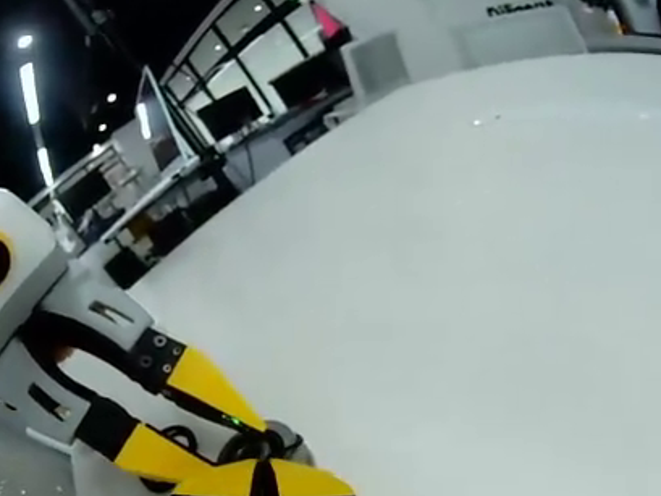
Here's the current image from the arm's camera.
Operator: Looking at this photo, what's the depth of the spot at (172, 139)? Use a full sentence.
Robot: Looking through the camera, the spot at (172, 139) is about 65.0 centimetres away.
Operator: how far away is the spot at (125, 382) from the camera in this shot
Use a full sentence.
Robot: Along the camera's viewing axis, the spot at (125, 382) is 25.4 centimetres out.
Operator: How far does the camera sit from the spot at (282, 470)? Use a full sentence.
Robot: In camera coordinates, the spot at (282, 470) has a depth of 8.7 centimetres.
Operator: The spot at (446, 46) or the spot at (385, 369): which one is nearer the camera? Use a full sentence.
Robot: Of the spot at (446, 46) and the spot at (385, 369), the shallower in depth is the spot at (385, 369).
